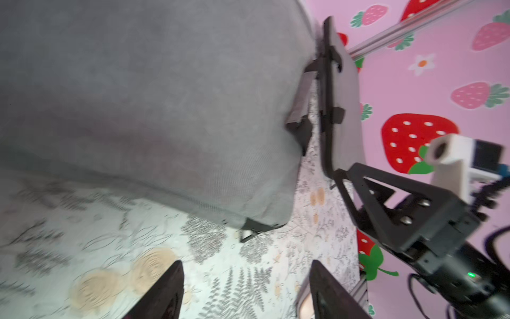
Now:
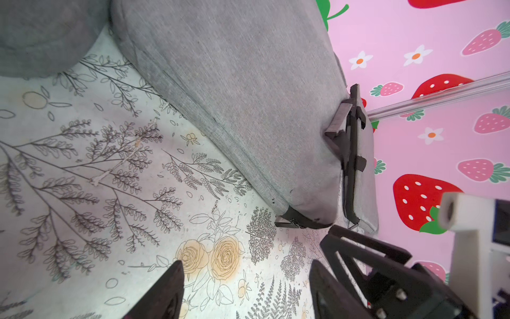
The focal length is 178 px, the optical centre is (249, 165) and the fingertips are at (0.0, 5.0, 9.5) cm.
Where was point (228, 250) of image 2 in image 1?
[157, 262]
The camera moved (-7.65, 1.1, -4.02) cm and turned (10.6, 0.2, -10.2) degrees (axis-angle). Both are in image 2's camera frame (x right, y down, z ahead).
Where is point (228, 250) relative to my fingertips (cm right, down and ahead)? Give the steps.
In image 1: (157, 262)
Lens distortion: small
With the camera's turn undone = (157, 262) rotated by (-10.6, -0.2, 10.2) degrees = (124, 289)
Parallax in x = 124 − 228 = -104 px
Pixels from centre = 124 − 249 = -125 px
Depth = (focal length × move right − pixels from centre × move ahead) / parallax = (178 × (-7.65) − (-125) × (-4.02)) / (-104) = (-1361.7 − 502.5) / (-104) = -1864.2 / (-104) = 17.9 cm
Right of the camera ≈ -2.0 cm
Down from the camera ≈ 8.0 cm
From the fingertips = (right, down, depth) − fingertips = (-2.0, 8.0, 17.9) − (0.0, 5.0, 9.5) = (-2.0, 3.0, 8.4) cm
Is that point where the fingertips would close? no
